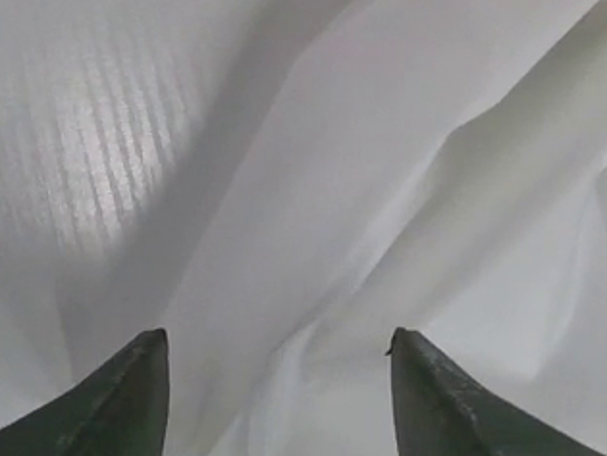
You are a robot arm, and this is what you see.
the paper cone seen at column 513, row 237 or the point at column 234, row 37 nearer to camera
point at column 234, row 37
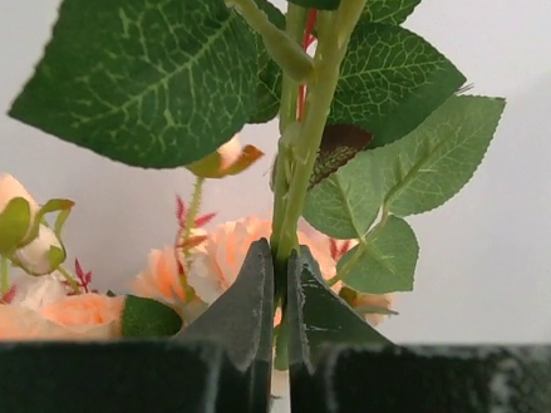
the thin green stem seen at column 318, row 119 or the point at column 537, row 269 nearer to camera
thin green stem seen at column 318, row 119
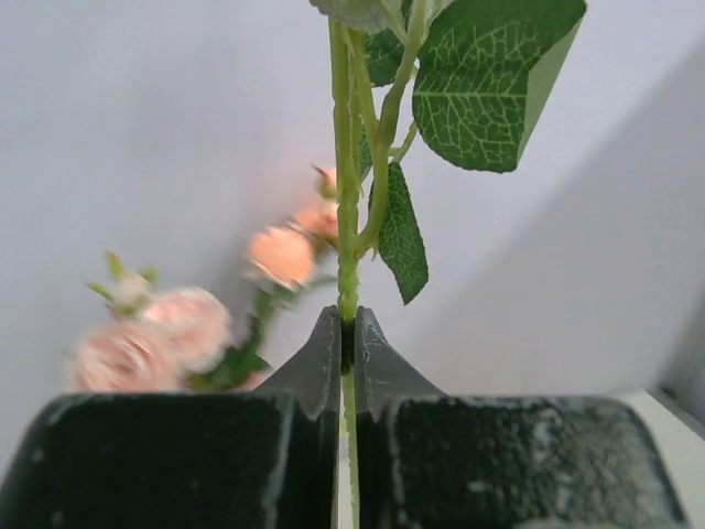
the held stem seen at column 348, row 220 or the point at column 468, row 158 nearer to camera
point at column 468, row 158
